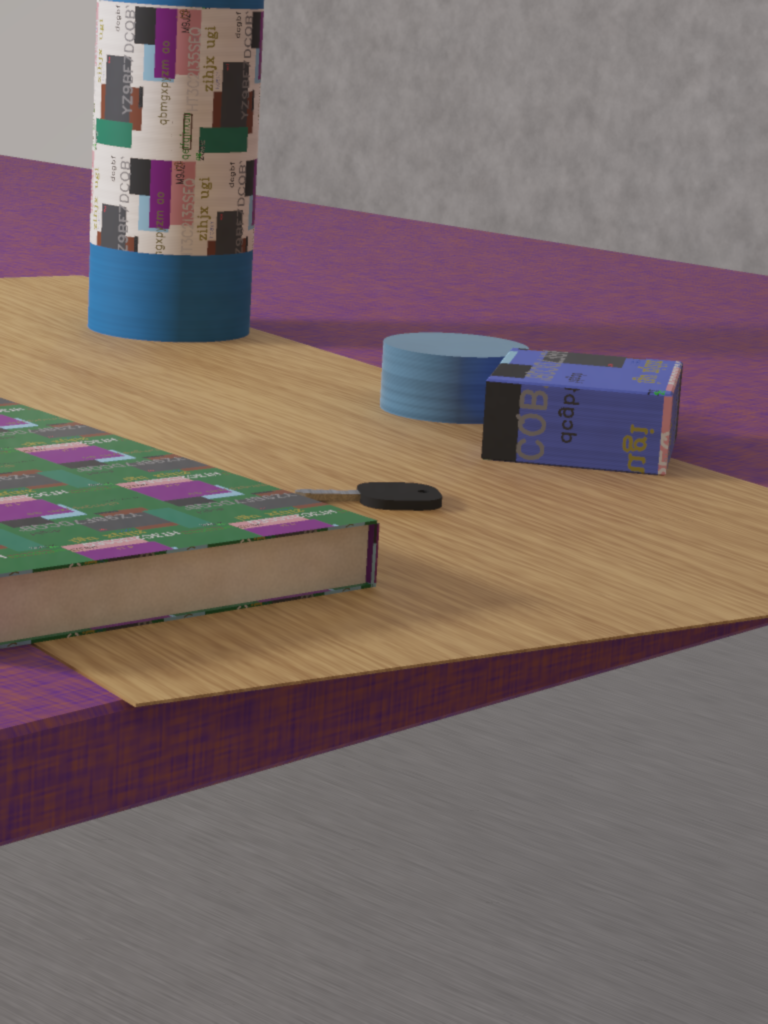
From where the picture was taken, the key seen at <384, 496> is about 81.2 cm away.
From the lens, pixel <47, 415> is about 82.9 cm away.
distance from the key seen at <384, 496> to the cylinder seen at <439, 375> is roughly 15.5 cm
